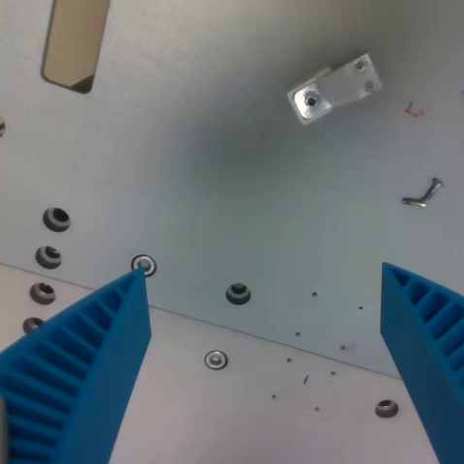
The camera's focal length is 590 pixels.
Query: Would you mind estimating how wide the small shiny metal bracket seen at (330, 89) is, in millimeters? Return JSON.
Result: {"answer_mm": 24}
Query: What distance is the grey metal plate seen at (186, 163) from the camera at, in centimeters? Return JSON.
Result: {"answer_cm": 38.0}
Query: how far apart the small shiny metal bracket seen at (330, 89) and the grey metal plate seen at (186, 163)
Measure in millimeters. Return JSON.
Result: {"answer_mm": 104}
